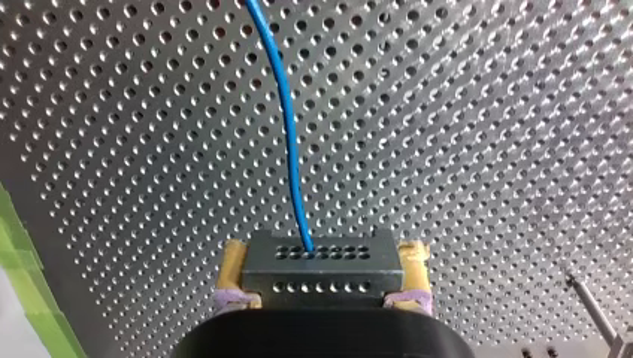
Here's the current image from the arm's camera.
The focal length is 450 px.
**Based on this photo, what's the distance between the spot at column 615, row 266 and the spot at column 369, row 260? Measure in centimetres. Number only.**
45.1

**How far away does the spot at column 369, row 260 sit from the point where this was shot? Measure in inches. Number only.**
4.5

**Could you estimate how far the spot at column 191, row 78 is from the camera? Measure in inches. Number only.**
13.9

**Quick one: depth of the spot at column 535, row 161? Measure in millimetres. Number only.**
392

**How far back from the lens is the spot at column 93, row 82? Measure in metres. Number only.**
0.353

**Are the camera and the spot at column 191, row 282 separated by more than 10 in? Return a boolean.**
True

